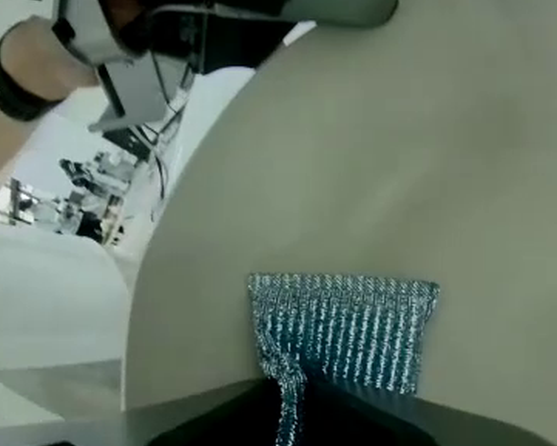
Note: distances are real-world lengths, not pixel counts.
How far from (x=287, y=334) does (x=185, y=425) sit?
67 millimetres

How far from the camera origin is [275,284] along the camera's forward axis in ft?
0.386

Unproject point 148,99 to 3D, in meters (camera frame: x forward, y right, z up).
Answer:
(0.129, -0.077, 0.076)

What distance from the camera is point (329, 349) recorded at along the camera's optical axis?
0.101 m

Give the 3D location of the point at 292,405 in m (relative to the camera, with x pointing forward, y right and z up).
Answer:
(0.085, 0.005, -0.081)

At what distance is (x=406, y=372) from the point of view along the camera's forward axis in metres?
0.088

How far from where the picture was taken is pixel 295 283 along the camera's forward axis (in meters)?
0.116

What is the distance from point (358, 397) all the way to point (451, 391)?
5.2 centimetres

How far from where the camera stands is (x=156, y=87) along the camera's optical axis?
124mm

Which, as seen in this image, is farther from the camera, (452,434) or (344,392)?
(344,392)

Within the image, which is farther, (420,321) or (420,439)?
(420,321)

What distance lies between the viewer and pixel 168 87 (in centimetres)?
12.7

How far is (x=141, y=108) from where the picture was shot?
0.132 meters

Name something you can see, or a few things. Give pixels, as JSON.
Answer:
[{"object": "blue-green woven mesh scrubber", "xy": [346, 332]}]

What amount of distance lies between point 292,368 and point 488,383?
97 mm

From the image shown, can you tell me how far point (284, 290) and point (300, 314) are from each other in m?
0.014

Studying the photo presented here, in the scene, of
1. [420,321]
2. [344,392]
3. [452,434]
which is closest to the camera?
[452,434]

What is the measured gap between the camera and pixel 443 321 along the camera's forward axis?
95 millimetres
